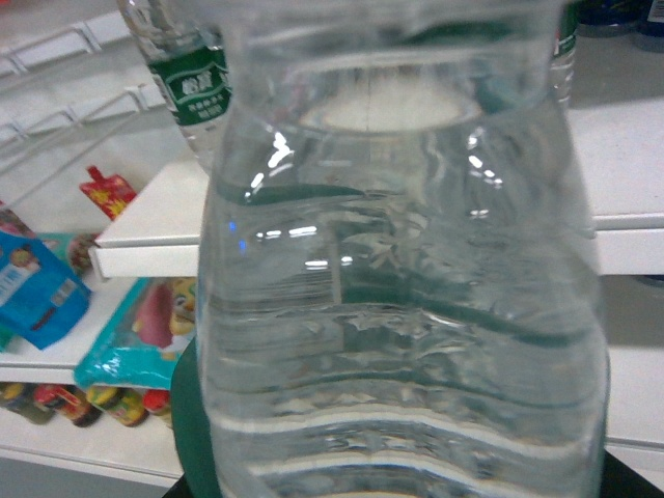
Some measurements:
- How far does the surface at x=154, y=476 lie from the point of view of this shot, in cm? No need to be exact.
- About 80cm
- Please report the distance between the lens and the surface at x=591, y=133. Use cm. No need to be exact.
- About 30cm
- The surface at x=154, y=476 from the surface at x=6, y=363, distance, in cm? No need to be exact.
- About 34cm
- Distance from camera to the surface at x=103, y=27 minus distance to the surface at x=215, y=138: what is it, in cm? No need to be exact.
- About 20cm
- Find the depth of the surface at x=645, y=439. Use cm. No need to be exact.
- About 42cm
